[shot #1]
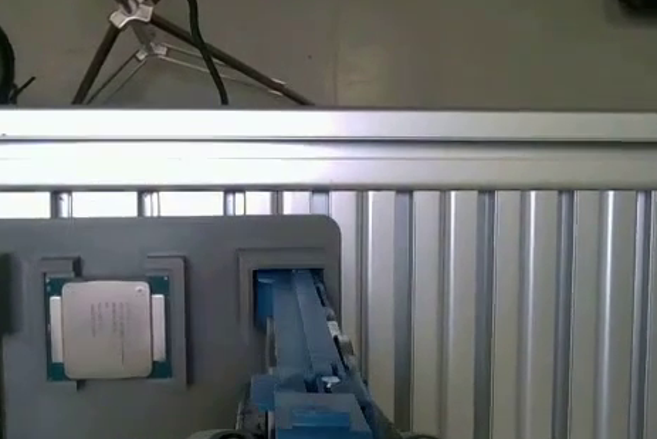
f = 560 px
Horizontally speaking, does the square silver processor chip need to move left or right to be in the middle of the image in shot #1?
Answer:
Right.
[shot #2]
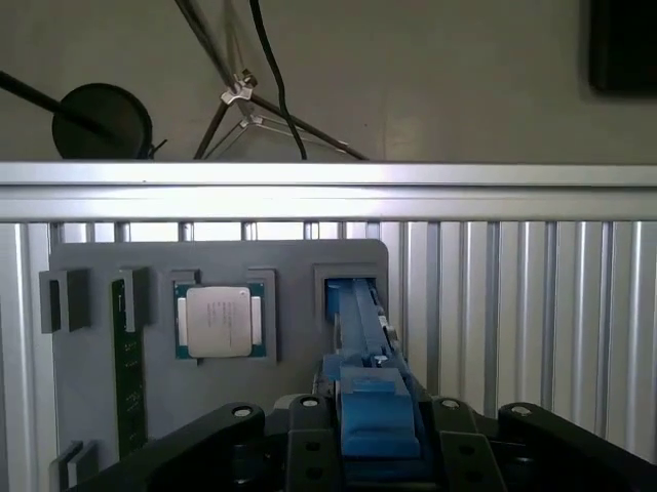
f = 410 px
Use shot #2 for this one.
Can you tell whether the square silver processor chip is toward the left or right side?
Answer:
Left.
